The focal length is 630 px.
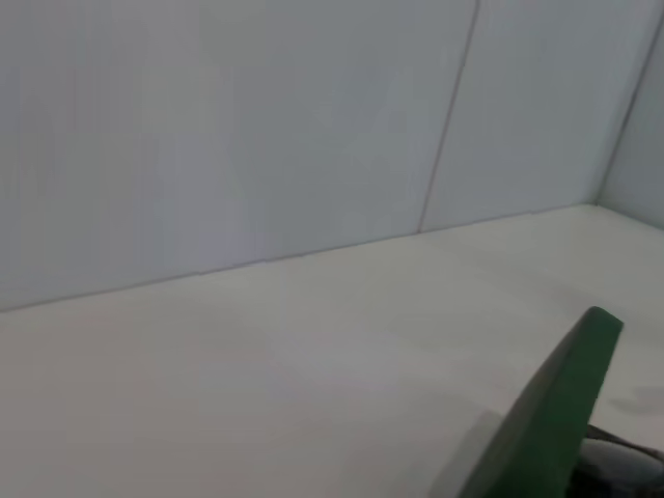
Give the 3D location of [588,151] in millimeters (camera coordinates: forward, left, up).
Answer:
(746, -308, 117)

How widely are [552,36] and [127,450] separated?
0.504 meters

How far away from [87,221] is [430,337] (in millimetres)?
222

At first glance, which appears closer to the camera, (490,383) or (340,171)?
(490,383)

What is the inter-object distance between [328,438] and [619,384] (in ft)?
0.689

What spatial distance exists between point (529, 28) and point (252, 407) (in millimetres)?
408

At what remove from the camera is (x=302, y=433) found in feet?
0.993

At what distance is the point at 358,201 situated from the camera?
504 mm

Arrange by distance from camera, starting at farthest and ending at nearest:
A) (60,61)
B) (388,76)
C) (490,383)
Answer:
(388,76), (490,383), (60,61)

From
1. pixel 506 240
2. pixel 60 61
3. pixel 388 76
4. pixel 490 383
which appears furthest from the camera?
pixel 506 240

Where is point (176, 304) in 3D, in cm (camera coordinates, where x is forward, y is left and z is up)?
(39.2, 9.2, -3.3)

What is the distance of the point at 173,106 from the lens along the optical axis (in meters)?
0.352

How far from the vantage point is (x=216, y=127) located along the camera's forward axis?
14.90 inches

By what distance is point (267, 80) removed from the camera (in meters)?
0.388

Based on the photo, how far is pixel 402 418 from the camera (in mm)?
327

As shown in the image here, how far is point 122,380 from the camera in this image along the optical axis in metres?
0.316

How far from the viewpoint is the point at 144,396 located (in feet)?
1.007

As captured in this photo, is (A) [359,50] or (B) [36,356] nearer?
(B) [36,356]

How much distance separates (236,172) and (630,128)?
567 millimetres

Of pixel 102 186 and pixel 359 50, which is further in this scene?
pixel 359 50

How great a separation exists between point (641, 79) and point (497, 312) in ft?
1.461

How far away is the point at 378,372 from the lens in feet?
1.191

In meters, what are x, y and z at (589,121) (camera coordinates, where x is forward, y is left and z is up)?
(0.713, -0.296, 0.146)
